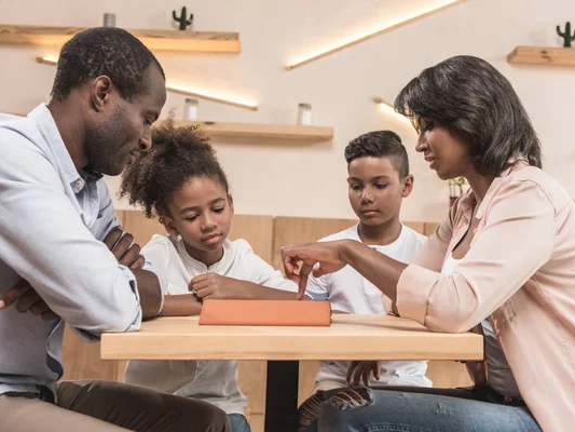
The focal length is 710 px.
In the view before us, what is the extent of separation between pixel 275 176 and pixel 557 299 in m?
3.02

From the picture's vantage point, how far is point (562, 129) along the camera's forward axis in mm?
4310

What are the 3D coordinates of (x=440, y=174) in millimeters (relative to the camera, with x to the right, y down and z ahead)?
(364, -99, 1696)

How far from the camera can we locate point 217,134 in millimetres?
4267

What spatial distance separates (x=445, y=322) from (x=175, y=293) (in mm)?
973

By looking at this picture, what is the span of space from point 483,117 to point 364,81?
2.87 meters

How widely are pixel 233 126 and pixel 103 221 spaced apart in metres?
2.51

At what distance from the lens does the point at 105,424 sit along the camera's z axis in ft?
4.08

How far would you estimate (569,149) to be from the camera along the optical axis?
431 cm

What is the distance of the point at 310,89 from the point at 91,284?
3.33 metres

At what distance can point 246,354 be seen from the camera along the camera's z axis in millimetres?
1191

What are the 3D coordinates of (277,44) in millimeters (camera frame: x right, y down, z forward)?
(-60, -1056, 4414)

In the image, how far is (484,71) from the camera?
1613 mm

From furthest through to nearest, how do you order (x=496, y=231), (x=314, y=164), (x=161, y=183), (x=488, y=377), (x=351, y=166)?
(x=314, y=164) > (x=351, y=166) > (x=161, y=183) > (x=488, y=377) > (x=496, y=231)

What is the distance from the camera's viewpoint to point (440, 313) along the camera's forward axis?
52.2 inches

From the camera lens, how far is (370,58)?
4389mm

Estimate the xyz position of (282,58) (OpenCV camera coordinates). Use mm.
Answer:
(-33, -967, 4402)

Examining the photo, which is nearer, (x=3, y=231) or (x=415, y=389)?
(x=3, y=231)

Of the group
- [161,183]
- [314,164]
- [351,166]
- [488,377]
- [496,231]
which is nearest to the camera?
[496,231]

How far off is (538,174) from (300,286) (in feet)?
1.99

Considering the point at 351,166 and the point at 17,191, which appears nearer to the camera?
the point at 17,191

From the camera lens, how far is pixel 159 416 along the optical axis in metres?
1.65

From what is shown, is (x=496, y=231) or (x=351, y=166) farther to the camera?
(x=351, y=166)
